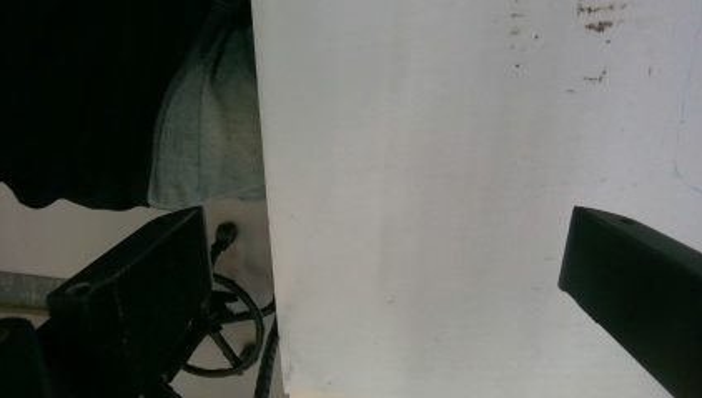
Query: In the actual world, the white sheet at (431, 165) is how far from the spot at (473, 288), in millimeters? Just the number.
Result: 108
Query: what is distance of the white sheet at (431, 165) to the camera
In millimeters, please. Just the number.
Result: 272
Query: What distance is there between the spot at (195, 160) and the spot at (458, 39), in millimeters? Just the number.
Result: 274
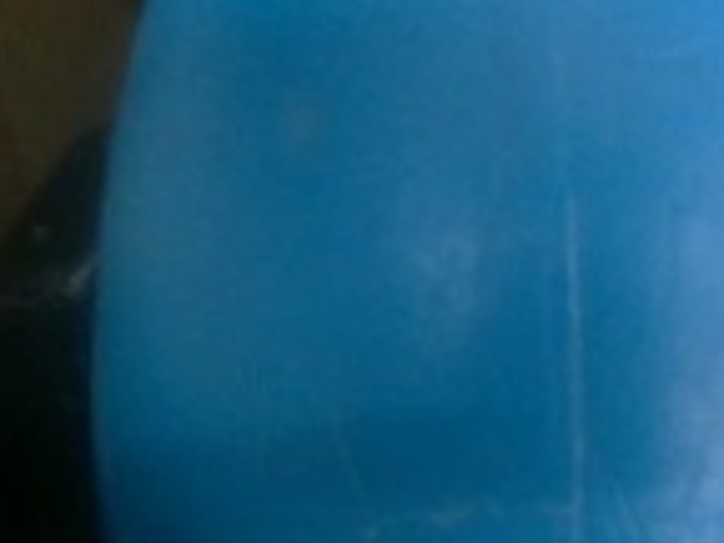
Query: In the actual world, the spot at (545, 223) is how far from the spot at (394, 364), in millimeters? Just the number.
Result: 12
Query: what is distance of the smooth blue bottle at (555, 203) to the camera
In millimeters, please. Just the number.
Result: 65
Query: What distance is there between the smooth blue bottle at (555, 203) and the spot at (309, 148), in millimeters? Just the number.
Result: 15
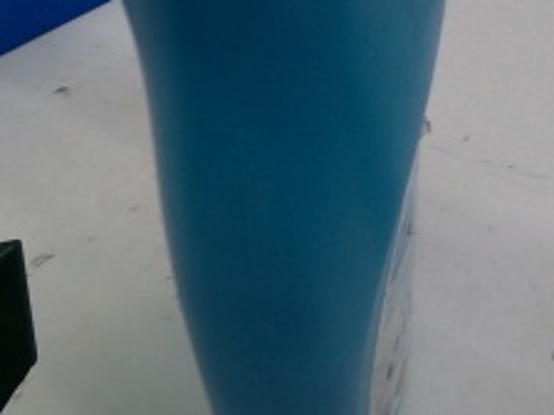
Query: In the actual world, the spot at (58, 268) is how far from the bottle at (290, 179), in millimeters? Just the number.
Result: 157
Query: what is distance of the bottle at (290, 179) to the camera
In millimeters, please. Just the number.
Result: 76
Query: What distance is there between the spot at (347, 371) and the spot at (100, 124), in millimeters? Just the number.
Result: 220
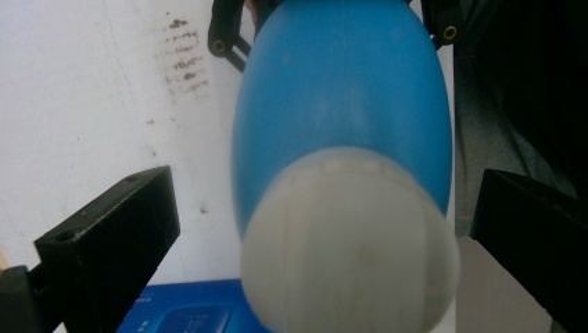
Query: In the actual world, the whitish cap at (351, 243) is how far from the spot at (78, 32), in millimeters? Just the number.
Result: 336
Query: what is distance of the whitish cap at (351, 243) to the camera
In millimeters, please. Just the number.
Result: 45
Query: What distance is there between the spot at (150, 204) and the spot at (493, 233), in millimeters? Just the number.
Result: 117
